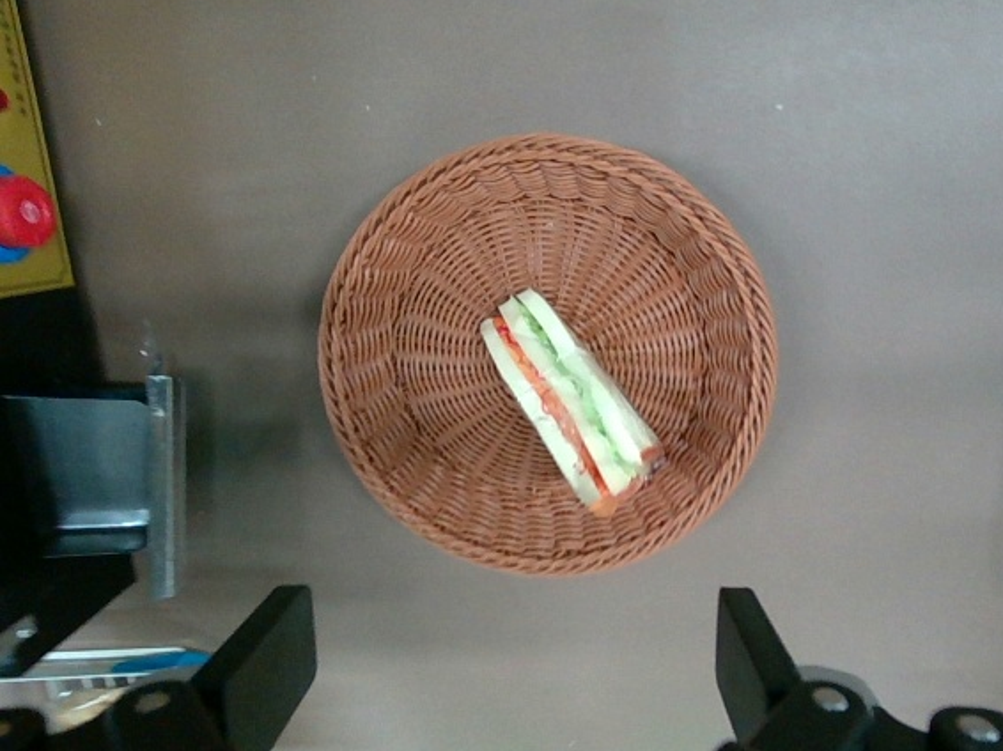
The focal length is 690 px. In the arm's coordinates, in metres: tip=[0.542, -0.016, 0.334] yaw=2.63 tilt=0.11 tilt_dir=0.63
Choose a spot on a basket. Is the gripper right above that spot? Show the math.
Basket: pixel (585, 222)
Where the gripper would land: (568, 350)
Error right in the picture: about 0.010 m
Error up in the picture: about 0.074 m
Picture right, in the arm's axes = (cos(yaw), sin(yaw)) = (cos(2.63), sin(2.63)) = (-0.872, 0.490)
Picture up, in the arm's axes = (-sin(yaw), cos(yaw)) = (-0.490, -0.872)
Move = error right * picture right + error up * picture up = 0.010 * (-0.872, 0.490) + 0.074 * (-0.490, -0.872) = (-0.045, -0.060) m
Target = tip + move = (0.542, -0.016) + (-0.045, -0.060) = (0.497, -0.076) m
Distance to move = sqrt((-0.045)^2 + (-0.060)^2) = 0.075 m
Lined up (within 0.02 m)? 0.075 >= 0.02, so no
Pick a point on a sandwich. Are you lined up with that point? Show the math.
Sandwich: pixel (605, 449)
Where the gripper would land: (568, 350)
Error right in the picture: about 0.022 m
Error up in the picture: about -0.049 m
Picture right, in the arm's axes = (cos(yaw), sin(yaw)) = (cos(2.63), sin(2.63)) = (-0.872, 0.490)
Picture up, in the arm's axes = (-sin(yaw), cos(yaw)) = (-0.490, -0.872)
Move = error right * picture right + error up * picture up = 0.022 * (-0.872, 0.490) + (-0.049) * (-0.490, -0.872) = (0.005, 0.054) m
Target = tip + move = (0.542, -0.016) + (0.005, 0.054) = (0.547, 0.038) m
Distance to move = sqrt(0.005^2 + 0.054^2) = 0.054 m
Lined up (within 0.02 m)? 0.054 >= 0.02, so no
